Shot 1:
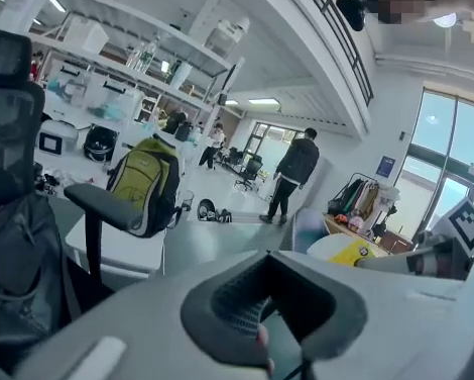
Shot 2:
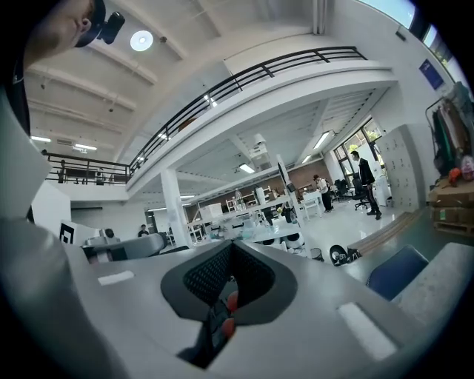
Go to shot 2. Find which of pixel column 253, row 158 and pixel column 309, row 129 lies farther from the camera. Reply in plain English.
Of pixel column 253, row 158 and pixel column 309, row 129, the one farther from the camera is pixel column 309, row 129.
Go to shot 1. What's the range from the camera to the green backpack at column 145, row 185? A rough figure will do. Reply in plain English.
The z-distance from the camera to the green backpack at column 145, row 185 is 0.6 m.
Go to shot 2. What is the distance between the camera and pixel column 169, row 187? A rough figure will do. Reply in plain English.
Pixel column 169, row 187 appears at a camera distance of 2.1 m.
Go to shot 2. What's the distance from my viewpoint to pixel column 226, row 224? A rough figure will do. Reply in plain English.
The distance between the lens and pixel column 226, row 224 is 1.6 m.
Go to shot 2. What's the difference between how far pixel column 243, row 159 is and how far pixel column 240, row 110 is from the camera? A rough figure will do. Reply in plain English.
The difference in camera distance, pixel column 243, row 159 minus pixel column 240, row 110, is 2.0 m.
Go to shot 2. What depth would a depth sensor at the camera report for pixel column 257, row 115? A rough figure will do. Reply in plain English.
Seen from the camera, pixel column 257, row 115 lies at a depth of 1.4 m.
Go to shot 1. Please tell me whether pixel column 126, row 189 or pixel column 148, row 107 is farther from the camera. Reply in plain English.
As for pixel column 126, row 189 and pixel column 148, row 107, the farther away is pixel column 148, row 107.
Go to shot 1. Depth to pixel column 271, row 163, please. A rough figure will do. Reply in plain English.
The depth of pixel column 271, row 163 is 5.3 m.
